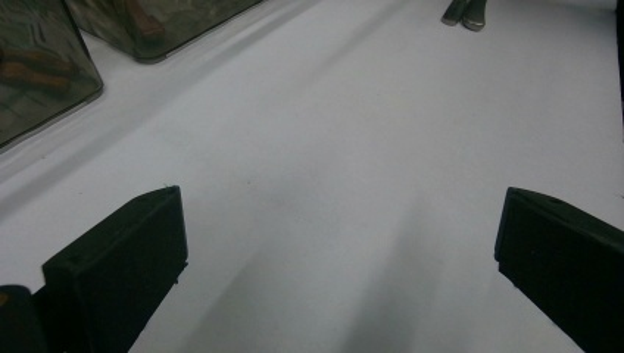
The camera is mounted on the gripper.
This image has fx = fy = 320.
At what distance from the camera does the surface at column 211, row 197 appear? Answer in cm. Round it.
14cm
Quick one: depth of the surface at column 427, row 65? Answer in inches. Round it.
9in
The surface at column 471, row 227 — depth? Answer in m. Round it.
0.14m
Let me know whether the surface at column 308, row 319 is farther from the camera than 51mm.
yes
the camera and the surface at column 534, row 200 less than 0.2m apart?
yes
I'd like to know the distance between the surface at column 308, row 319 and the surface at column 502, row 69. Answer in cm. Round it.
22cm
